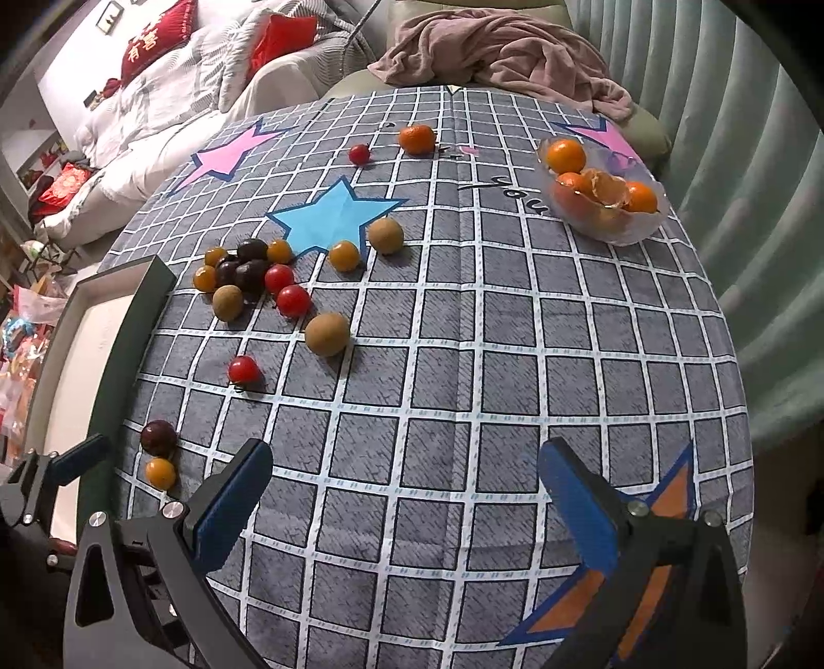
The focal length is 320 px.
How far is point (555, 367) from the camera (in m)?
0.17
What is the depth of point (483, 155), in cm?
28.3
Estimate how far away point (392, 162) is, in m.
0.28
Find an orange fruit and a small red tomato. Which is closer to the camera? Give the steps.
Orange fruit: pixel (416, 140), depth ~ 27.2 cm
Small red tomato: pixel (293, 300), depth ~ 19.4 cm
Comparison: 19.4 < 27.2
Closer to the camera: small red tomato
